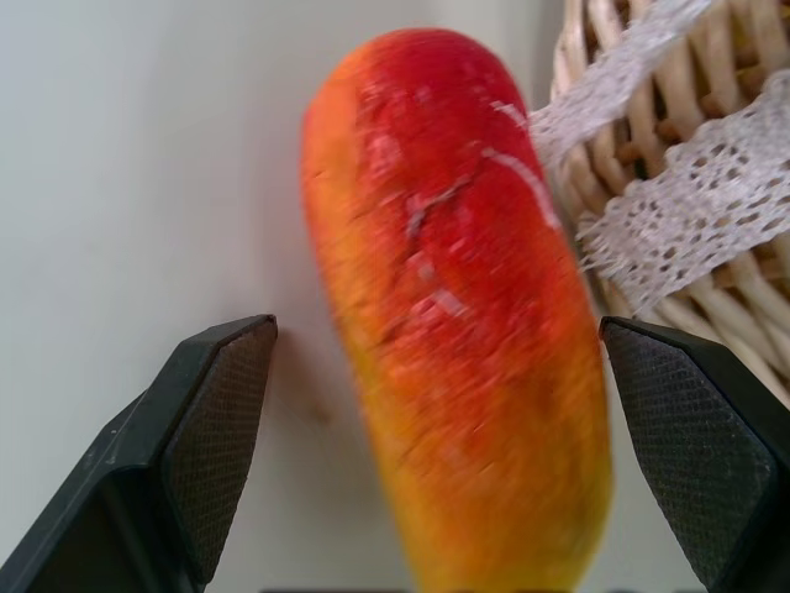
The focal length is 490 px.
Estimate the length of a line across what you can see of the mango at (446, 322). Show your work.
Physical size ≈ 4.5 cm
Edges: (345, 353), (582, 281)
Size in the image = √((582 − 345)² + (353 − 281)²) = 248 px
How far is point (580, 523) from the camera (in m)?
0.080
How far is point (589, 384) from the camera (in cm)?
8.4
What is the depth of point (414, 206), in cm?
7.7
